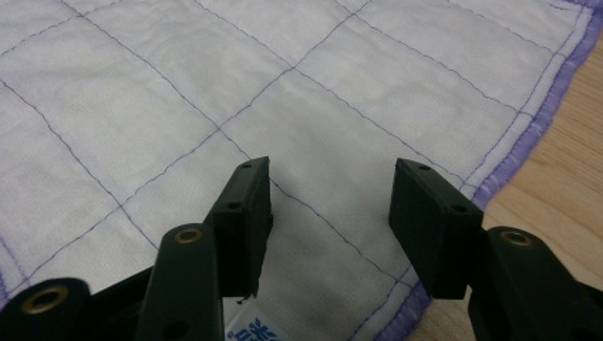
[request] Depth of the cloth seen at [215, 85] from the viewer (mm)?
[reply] approximately 137 mm
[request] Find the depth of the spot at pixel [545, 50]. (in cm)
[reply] approximately 15.1 cm
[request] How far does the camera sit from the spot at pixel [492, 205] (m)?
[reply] approximately 0.115 m
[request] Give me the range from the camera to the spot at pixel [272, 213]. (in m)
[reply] approximately 0.099 m
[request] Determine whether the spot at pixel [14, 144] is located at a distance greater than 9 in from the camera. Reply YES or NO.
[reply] NO
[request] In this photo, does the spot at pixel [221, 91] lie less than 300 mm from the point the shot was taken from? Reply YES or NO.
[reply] YES
